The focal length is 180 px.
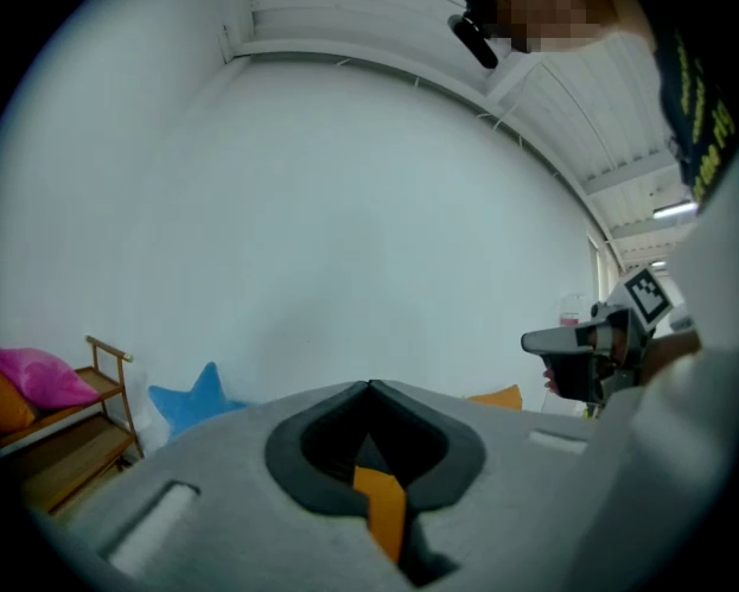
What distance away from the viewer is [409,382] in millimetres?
691

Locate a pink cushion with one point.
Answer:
(33, 376)

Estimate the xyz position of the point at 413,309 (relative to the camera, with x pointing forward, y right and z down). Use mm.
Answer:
(715, 179, 53)

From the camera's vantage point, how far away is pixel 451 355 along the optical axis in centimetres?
74.3

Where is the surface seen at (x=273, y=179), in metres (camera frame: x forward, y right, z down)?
(0.602, -0.389, -0.473)

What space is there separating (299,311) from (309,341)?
112 millimetres

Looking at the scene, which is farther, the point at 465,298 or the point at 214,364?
the point at 465,298

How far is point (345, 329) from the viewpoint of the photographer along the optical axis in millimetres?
649

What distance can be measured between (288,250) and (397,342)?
0.542 meters

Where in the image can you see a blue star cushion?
[192, 399]

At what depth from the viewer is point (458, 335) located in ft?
2.484

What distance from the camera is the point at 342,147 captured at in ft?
2.234

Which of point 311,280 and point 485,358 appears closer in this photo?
point 311,280

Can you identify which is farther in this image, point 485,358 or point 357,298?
point 485,358

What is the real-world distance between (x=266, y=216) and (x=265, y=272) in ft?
0.713

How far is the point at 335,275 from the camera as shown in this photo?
650 mm

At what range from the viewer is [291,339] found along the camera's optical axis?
1.973 feet

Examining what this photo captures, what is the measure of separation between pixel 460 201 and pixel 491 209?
241 mm

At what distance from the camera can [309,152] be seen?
2.108 ft
